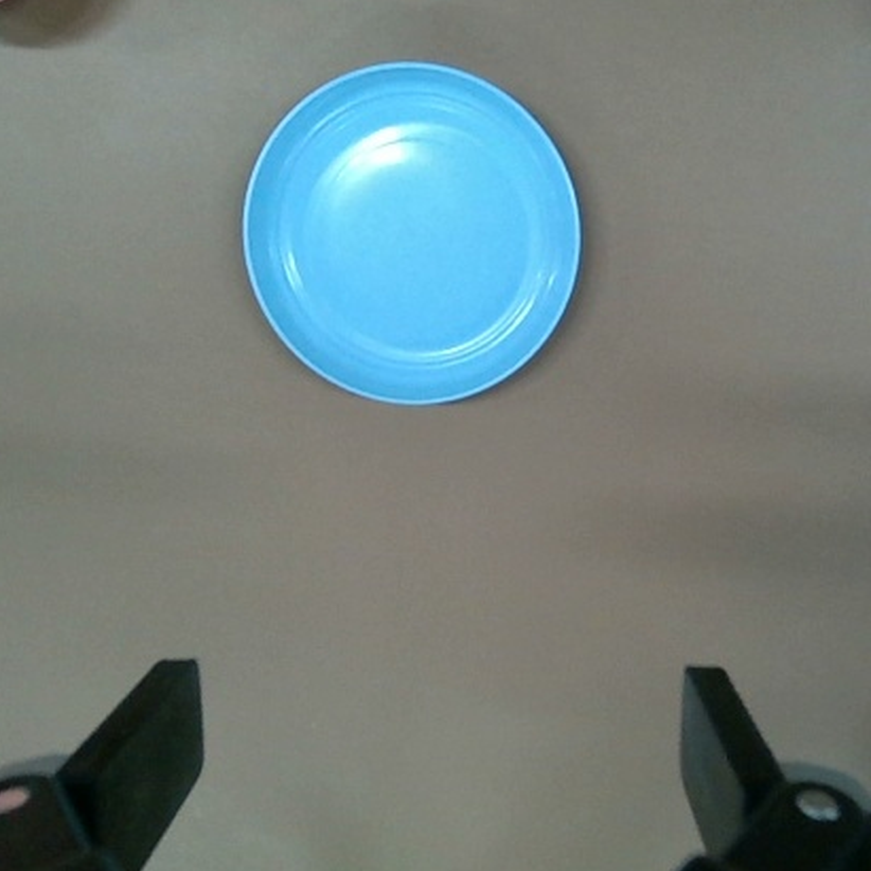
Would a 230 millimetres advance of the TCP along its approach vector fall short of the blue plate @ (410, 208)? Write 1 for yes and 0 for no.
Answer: 1
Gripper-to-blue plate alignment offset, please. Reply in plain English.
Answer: In the plane perpendicular to the gripper's axis, the tool must move to align with the blue plate by 42 millimetres left and 128 millimetres up.
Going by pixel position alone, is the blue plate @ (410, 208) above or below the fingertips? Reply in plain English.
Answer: In the photo, the blue plate @ (410, 208) is above the fingertips.
